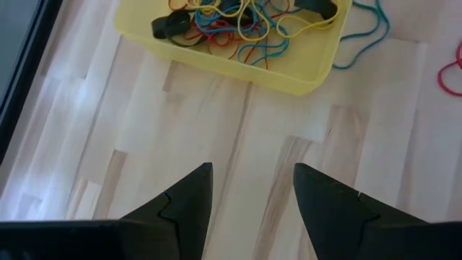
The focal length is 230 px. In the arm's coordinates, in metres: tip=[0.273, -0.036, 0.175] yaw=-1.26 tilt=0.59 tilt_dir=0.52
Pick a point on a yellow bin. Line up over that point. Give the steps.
Yellow bin: at (313, 57)
Spot straight below the gripper: (262, 180)
Error right in the picture ~ 0.067 m
Error up in the picture ~ 0.147 m
Picture right, in the arm's axes = (cos(yaw), sin(yaw)) = (cos(-1.26), sin(-1.26)) = (0.306, -0.952)
Picture up, in the arm's axes = (-sin(yaw), cos(yaw)) = (0.952, 0.306)
Move = error right * picture right + error up * picture up = 0.067 * (0.306, -0.952) + 0.147 * (0.952, 0.306) = (0.160, -0.019) m
Target = tip + move = (0.273, -0.036) + (0.160, -0.019) = (0.433, -0.055) m
Length of the move = sqrt(0.160**2 + (-0.019)**2) = 0.161 m
Already lined up (within 0.02 m)? 0.161 >= 0.02, so no
